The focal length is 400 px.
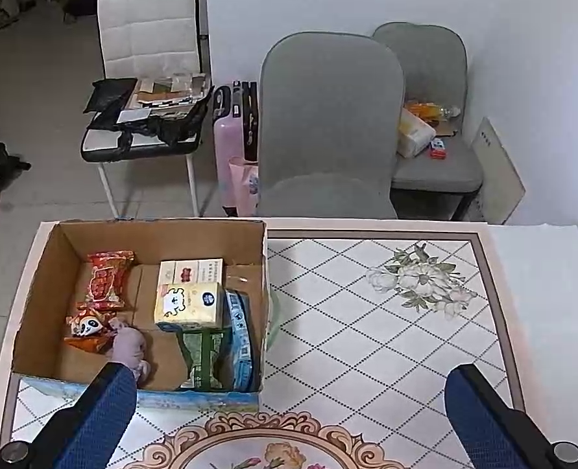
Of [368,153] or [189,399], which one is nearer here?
[189,399]

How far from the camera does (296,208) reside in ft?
3.626

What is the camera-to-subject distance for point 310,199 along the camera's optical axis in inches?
44.25

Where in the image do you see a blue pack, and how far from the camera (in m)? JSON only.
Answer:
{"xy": [242, 337], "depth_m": 0.535}

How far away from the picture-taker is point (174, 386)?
0.512 metres

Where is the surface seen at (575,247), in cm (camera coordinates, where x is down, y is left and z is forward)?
(1.9, -63.2, 71.8)

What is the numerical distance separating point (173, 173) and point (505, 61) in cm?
143.0

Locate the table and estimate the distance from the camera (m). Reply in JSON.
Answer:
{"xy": [421, 366], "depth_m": 0.556}

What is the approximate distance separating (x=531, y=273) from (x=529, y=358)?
181 millimetres

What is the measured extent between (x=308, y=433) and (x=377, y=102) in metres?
0.836

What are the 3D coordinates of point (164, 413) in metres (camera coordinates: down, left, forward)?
(0.246, 0.173, 0.494)

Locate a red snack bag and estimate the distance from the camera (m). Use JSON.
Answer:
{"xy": [107, 277], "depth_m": 0.576}

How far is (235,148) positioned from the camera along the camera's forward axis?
1291 mm

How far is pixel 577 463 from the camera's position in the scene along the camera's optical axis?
0.060 meters

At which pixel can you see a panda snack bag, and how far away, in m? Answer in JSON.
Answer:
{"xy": [87, 328], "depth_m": 0.497}

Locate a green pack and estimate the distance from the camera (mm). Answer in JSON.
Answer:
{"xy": [202, 359], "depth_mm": 486}

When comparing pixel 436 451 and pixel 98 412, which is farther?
pixel 436 451

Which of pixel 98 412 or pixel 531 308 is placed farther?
pixel 531 308

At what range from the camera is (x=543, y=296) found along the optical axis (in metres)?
0.639

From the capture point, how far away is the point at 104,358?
0.526 meters

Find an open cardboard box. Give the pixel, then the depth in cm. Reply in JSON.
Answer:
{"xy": [32, 320], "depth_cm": 46.7}

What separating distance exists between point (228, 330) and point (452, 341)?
34.9 centimetres

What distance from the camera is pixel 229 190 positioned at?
1392mm
